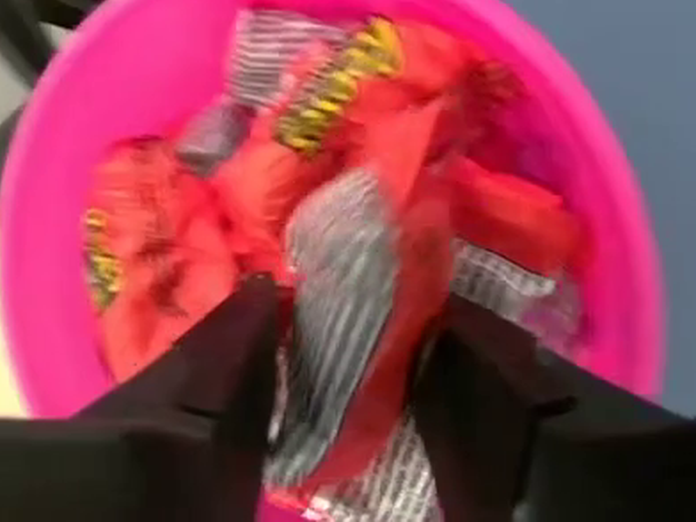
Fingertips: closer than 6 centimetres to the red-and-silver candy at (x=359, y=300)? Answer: Yes.
